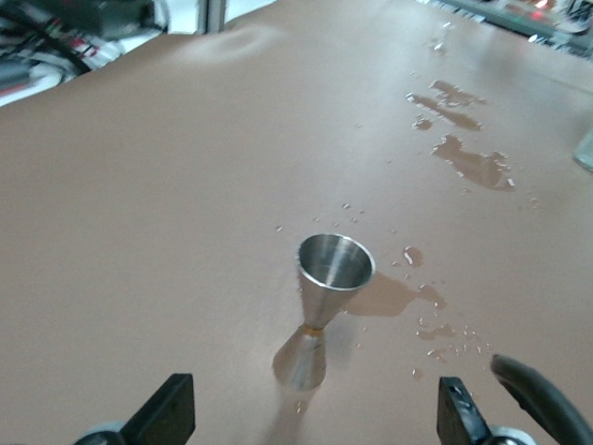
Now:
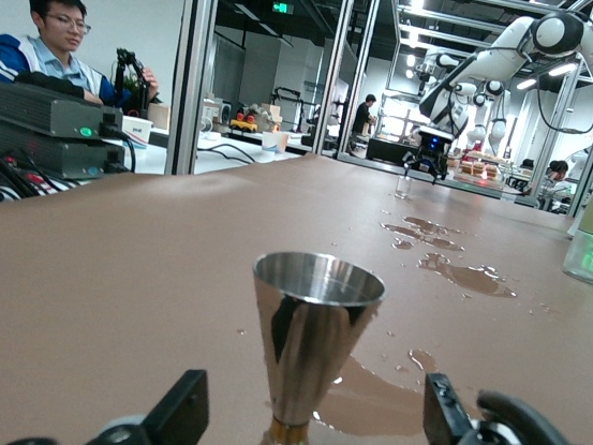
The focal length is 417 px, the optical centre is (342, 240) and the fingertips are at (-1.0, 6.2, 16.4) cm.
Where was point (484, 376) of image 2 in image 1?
[457, 273]
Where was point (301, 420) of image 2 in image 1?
[321, 326]
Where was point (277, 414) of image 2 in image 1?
[306, 322]
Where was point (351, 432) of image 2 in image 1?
[352, 313]
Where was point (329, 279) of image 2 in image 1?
[344, 248]
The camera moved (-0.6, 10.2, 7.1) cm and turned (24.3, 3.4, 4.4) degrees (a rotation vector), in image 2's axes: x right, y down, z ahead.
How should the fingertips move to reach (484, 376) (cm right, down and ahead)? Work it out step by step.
In image 1: (457, 273)
Lens distortion: small
With the camera's turn undone = (457, 273) rotated by (-24.3, -3.4, -4.4) degrees = (453, 457)
Shift in y = 457 - 376 = 81 px
Pixels from centre = 457 - 240 = 217 px
Depth = (focal length * move down - pixels from centre * move ahead) / shift = (417 * 10.2 - 217 * 7.1) / 81 = (4253.4 - 1540.7) / 81 = 2712.7 / 81 = 33.5 cm
Right of the camera = (x - centre x) * depth / focal length = (484 - 342) * 33.5 / 417 = 11.4 cm
Down from the camera = (y - centre y) * depth / focal length = (376 - 240) * 33.5 / 417 = 10.9 cm
From the fingertips = (right, down, depth) - fingertips = (11.4, 10.9, 33.5) - (-1.0, 6.2, 16.4) = (12.4, 4.7, 17.1) cm
Would closing now pinch that exact spot? no
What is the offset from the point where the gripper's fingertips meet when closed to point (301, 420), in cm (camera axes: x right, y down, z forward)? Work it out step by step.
In image 1: (321, 326)
Lens distortion: small
With the camera's turn undone = (321, 326) rotated by (-24.3, -3.4, -4.4) degrees = (305, 546)
Shift in y = 546 - 420 = 126 px
Pixels from centre = 546 - 240 = 306 px
Depth = (focal length * move down - pixels from centre * move ahead) / shift = (417 * 10.2 - 306 * 7.1) / 126 = (4253.4 - 2172.6) / 126 = 2080.8 / 126 = 16.5 cm
Right of the camera = (x - centre x) * depth / focal length = (301 - 342) * 16.5 / 417 = -1.6 cm
Down from the camera = (y - centre y) * depth / focal length = (420 - 240) * 16.5 / 417 = 7.1 cm
From the fingertips = (right, down, depth) - fingertips = (-1.6, 7.1, 16.5) - (-1.0, 6.2, 16.4) = (-0.6, 0.9, 0.1) cm
Would closing now pinch that exact spot? yes
